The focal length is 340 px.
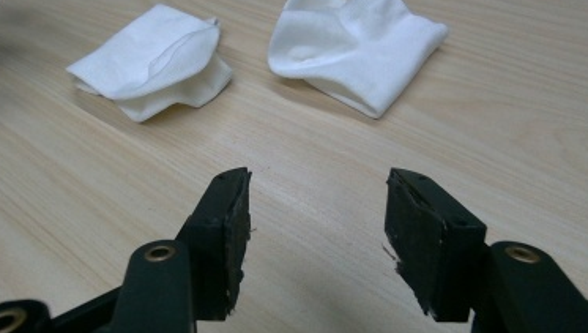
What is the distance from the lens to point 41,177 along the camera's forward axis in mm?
177

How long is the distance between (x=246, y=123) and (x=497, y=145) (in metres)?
0.131

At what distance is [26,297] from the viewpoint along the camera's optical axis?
141mm

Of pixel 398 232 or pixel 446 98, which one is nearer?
pixel 398 232

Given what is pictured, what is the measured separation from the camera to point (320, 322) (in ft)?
0.428

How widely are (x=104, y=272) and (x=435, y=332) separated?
0.137 meters

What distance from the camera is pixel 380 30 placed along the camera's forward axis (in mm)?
208

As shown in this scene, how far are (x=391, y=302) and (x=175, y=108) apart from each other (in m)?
0.154

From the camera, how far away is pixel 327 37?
202mm

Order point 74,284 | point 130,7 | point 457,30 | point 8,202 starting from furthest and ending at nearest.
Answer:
1. point 130,7
2. point 457,30
3. point 8,202
4. point 74,284

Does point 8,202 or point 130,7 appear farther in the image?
point 130,7

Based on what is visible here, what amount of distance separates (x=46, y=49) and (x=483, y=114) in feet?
0.951

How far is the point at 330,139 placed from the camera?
0.182 meters

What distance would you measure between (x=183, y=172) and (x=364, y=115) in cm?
10.2

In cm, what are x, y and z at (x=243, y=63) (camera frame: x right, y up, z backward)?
(-3.2, 6.6, -22.0)

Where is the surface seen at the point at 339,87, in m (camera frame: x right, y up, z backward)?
(0.025, 0.043, -0.189)

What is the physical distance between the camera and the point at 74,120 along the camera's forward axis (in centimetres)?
19.9

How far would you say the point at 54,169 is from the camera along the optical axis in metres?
0.179

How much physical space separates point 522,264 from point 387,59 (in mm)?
156

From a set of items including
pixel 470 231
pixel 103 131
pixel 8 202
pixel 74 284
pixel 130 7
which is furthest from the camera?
pixel 130 7

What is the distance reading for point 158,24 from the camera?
0.232m

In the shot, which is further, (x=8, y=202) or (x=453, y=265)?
(x=8, y=202)

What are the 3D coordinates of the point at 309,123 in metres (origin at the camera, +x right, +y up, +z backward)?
(0.009, 0.023, -0.189)
